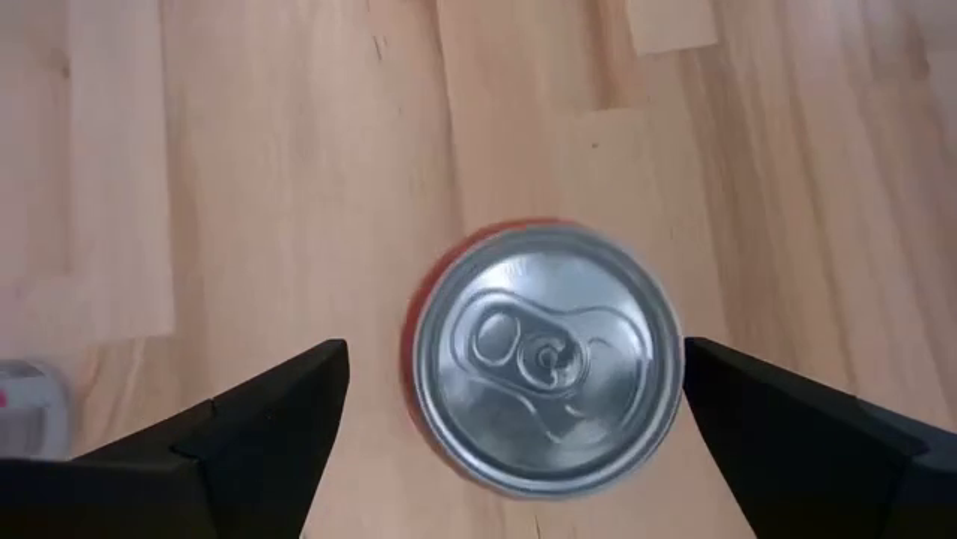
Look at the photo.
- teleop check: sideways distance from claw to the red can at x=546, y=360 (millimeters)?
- 4 mm to the right.
